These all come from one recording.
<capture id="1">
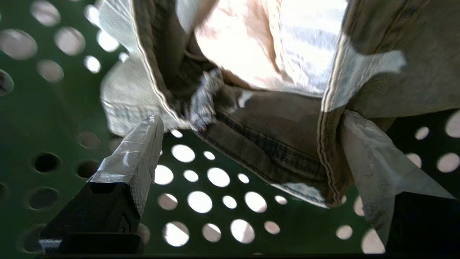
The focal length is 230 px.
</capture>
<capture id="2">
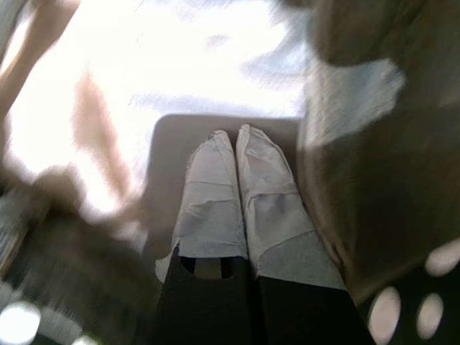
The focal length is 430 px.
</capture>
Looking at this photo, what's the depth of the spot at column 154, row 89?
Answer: 6.2 inches
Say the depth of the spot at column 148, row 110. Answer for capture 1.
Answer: 5.8 inches
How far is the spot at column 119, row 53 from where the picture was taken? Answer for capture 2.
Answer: 6.1 inches
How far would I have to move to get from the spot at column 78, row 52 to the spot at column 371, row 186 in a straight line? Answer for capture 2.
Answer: 4.5 inches
